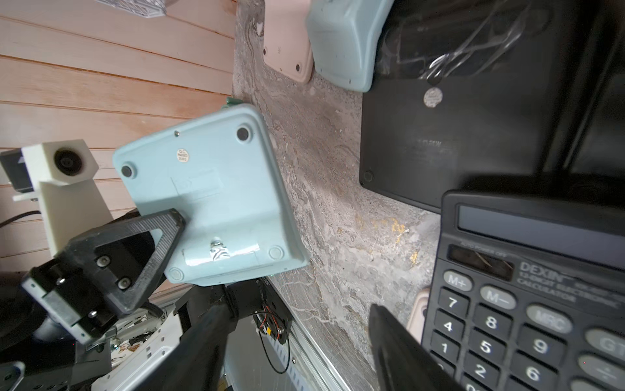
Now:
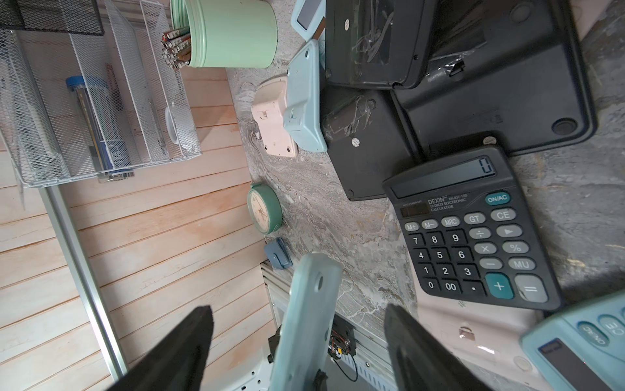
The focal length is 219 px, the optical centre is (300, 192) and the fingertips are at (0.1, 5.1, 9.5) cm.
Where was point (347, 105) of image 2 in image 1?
[465, 6]
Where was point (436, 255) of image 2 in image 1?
[478, 342]
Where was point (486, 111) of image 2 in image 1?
out of view
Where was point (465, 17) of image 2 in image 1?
out of view
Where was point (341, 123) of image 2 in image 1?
[425, 48]
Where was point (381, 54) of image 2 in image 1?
out of view
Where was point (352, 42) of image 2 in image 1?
out of view
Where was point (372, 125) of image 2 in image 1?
[496, 76]
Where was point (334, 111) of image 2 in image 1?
[425, 14]
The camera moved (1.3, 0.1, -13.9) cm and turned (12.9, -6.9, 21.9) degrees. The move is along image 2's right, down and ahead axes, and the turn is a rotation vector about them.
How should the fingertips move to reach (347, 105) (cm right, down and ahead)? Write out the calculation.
Same point in image 1: (465, 6)
Lens distortion: small
With the camera's turn undone = (465, 6) rotated by (-12.9, 6.9, -21.9) degrees = (408, 23)
Shift in y = 23 - 105 = -82 px
Pixels from centre = 23 - 192 = -169 px
Depth = (focal length * move down - pixels from centre * move ahead) / shift = (219 * 0.1 - (-169) * (-13.9)) / (-82) = (21.9 - 2349.1) / (-82) = -2327.2 / (-82) = 28.4 cm
Right of the camera: about 6.1 cm
Down from the camera: about -10.6 cm
Offset = (right, down, depth) - fingertips = (6.1, -10.6, 28.4) - (0.1, 5.1, 9.5) = (6.0, -15.7, 18.9) cm
Is that point where the fingertips would close? no
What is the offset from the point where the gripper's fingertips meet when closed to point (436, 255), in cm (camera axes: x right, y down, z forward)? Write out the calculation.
Same point in image 1: (478, 342)
Lens distortion: small
With the camera's turn undone = (478, 342) rotated by (-12.9, 6.9, -21.9) degrees = (639, 340)
Shift in x = 639 - 436 = 203 px
Pixels from centre = 639 - 300 = 339 px
Depth = (focal length * move right - pixels from centre * move ahead) / shift = (219 * 1.3 - 339 * (-13.9)) / 203 = (284.7 - (-4712.1)) / 203 = 4996.8 / 203 = 24.6 cm
Right of the camera: about 15.4 cm
Down from the camera: about 6.6 cm
Offset = (right, down, depth) - fingertips = (15.4, 6.6, 24.6) - (0.1, 5.1, 9.5) = (15.3, 1.5, 15.1) cm
Is that point where the fingertips would close? no
